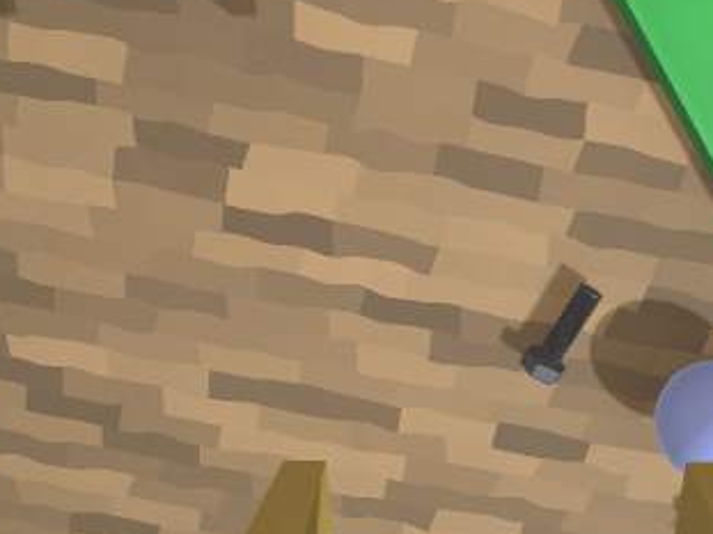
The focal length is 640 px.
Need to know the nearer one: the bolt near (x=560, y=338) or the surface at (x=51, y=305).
bolt near (x=560, y=338)
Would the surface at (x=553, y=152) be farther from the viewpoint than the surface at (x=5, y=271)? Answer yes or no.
No.
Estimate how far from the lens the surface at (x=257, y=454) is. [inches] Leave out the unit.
13.6
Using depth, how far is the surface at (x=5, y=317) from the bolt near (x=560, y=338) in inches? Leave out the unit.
10.4
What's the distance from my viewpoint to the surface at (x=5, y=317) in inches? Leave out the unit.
13.3
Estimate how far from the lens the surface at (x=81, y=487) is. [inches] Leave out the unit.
14.5
